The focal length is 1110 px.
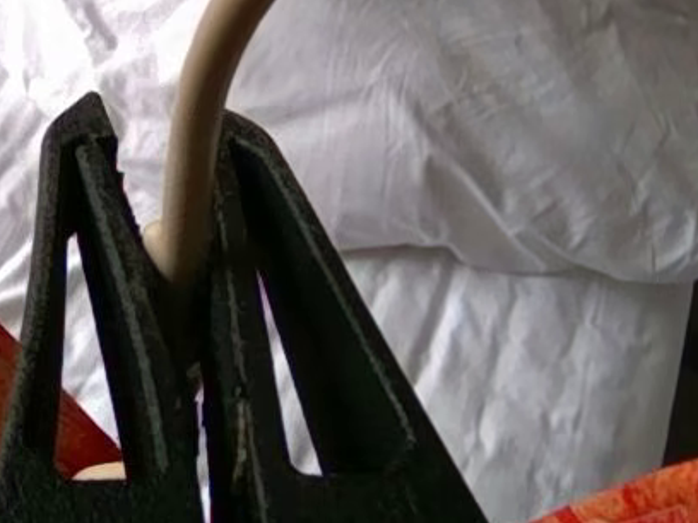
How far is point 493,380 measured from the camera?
3.527ft

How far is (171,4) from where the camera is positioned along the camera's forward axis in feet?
3.299

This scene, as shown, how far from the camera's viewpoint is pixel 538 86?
1049 mm

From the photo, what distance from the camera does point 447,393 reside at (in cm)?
104.6

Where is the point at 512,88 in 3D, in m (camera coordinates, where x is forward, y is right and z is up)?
(1.042, 0.139, 0.157)

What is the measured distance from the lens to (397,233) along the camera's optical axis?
1.080 metres

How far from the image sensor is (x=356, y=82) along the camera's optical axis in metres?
1.005

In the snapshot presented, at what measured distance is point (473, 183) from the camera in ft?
3.453

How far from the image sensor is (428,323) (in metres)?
1.090

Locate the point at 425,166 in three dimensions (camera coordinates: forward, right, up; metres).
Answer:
(1.030, 0.062, 0.086)

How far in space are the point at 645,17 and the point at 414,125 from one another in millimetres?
262

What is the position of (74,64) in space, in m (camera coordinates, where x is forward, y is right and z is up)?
(1.041, -0.266, 0.192)

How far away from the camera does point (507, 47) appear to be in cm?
103.9
